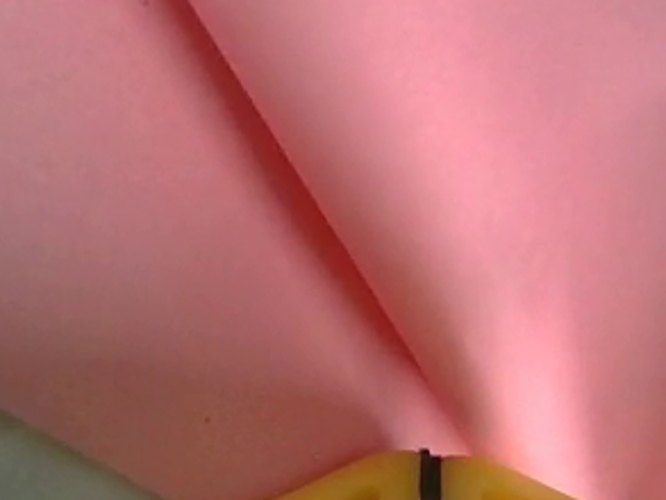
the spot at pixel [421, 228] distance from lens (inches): 3.3
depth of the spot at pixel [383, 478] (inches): 3.4
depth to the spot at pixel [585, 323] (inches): 3.7
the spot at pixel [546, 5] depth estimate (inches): 3.3
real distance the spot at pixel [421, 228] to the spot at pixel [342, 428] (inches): 0.9
